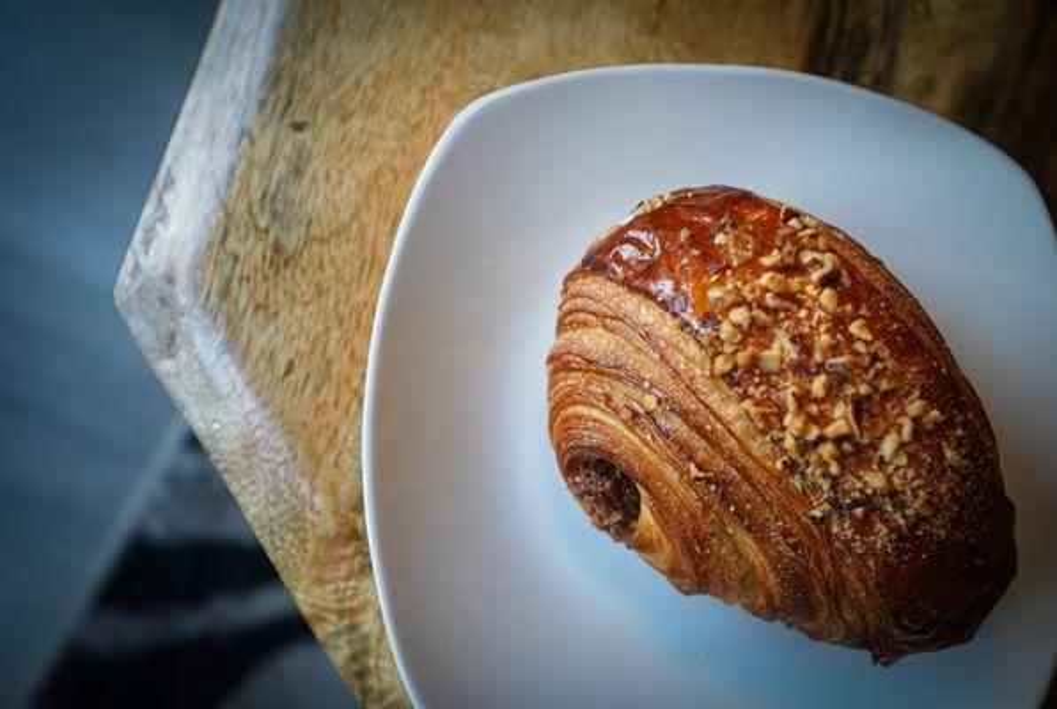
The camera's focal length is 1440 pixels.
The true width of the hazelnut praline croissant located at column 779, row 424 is 8.3 cm.
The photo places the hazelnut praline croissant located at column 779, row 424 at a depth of 31.3 cm.
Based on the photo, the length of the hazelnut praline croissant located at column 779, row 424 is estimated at 12.0 cm.
